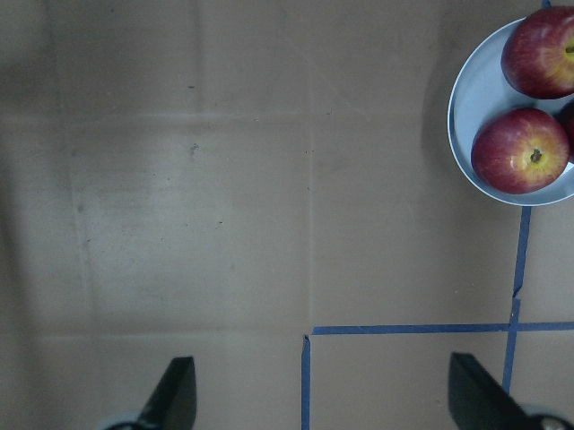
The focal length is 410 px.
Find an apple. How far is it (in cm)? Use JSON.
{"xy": [521, 148], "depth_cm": 35.9}
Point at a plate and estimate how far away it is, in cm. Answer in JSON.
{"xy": [482, 94], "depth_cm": 41.2}
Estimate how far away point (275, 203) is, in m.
0.440
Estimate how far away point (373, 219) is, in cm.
44.4
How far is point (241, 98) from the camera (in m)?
0.417
